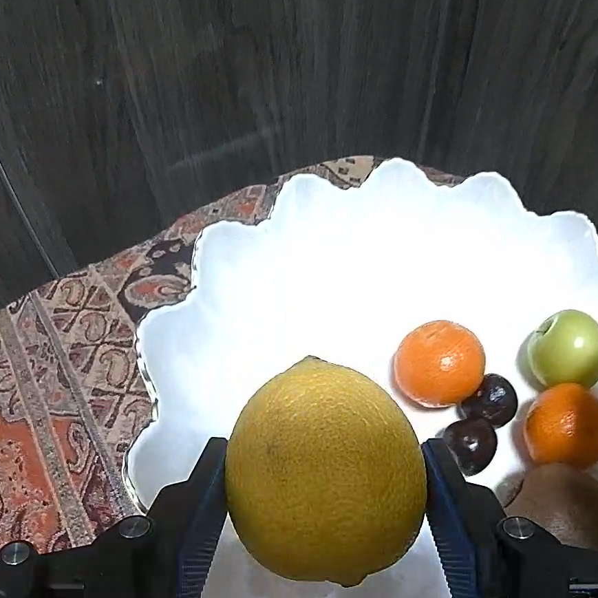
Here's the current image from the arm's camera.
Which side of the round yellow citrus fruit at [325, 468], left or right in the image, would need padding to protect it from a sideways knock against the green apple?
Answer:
right
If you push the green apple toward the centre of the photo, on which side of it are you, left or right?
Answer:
right
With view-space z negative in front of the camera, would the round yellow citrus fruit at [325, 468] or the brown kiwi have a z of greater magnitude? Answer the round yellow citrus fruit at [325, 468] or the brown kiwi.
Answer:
the brown kiwi
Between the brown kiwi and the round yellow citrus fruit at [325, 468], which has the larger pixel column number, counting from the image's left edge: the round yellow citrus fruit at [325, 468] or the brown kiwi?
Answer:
the brown kiwi
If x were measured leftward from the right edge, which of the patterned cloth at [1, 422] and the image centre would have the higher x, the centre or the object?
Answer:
the object
